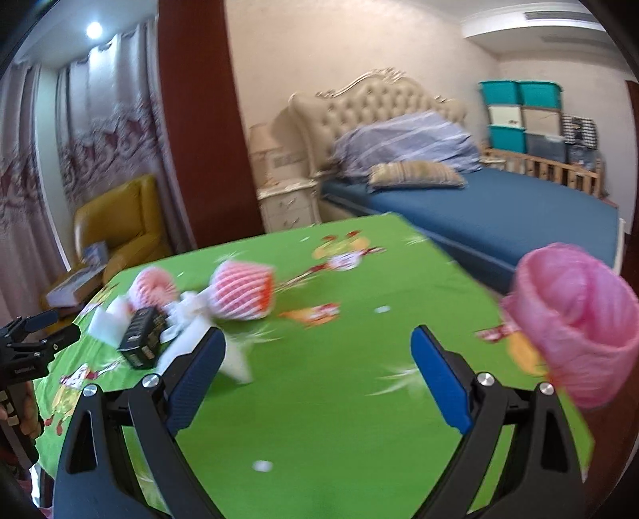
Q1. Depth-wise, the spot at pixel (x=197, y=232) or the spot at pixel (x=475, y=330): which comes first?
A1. The spot at pixel (x=475, y=330)

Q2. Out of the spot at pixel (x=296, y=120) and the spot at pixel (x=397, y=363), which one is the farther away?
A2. The spot at pixel (x=296, y=120)

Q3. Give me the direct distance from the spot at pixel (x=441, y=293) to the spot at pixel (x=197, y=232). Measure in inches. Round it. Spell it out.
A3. Thirty-two inches

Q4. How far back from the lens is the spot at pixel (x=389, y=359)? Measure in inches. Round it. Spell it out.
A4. Eight inches

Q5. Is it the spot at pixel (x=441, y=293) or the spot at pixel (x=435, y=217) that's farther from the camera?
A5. The spot at pixel (x=435, y=217)

